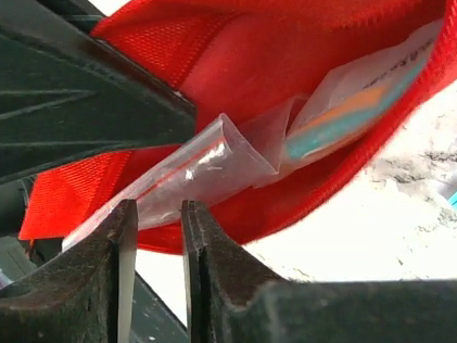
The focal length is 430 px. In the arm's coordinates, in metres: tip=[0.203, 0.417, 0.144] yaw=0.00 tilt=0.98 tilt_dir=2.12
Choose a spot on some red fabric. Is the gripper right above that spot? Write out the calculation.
Red fabric: at (245, 30)
Spot straight below the gripper: (160, 207)
Error right in the image ≈ 0.038 m
Error up in the image ≈ 0.054 m
Image right, in the arm's axes = (cos(yaw), sin(yaw)) = (cos(0.00), sin(0.00)) = (1.000, 0.000)
Image up, in the arm's axes = (-sin(yaw), cos(yaw)) = (0.000, 1.000)
Move = error right * image right + error up * image up = 0.038 * (1.000, 0.000) + 0.054 * (0.000, 1.000) = (0.038, 0.054) m
Target = tip + move = (0.203, 0.417) + (0.038, 0.054) = (0.241, 0.471) m
Distance to move = sqrt(0.038^2 + 0.054^2) = 0.066 m
Lined up (within 0.02 m)? 0.066 >= 0.02, so no
